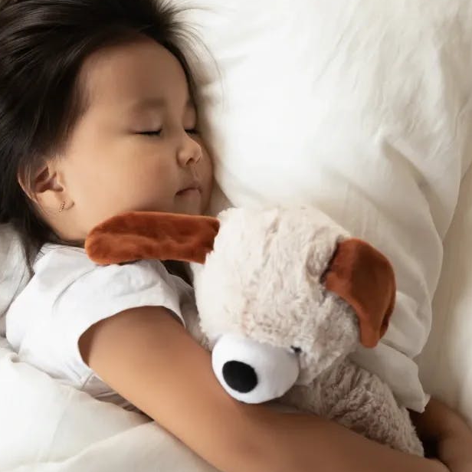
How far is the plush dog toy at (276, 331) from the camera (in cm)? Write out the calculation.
Edge pixels: (88, 236), (423, 453)
True size ≈ 31.8 cm
Apparent size = √((423 − 88)² + (453 − 236)²) = 399 px
Focal length ≈ 720 px
Depth = focal length × true size ÷ apparent size = 720 × 31.8 ÷ 399 = 57.4 cm
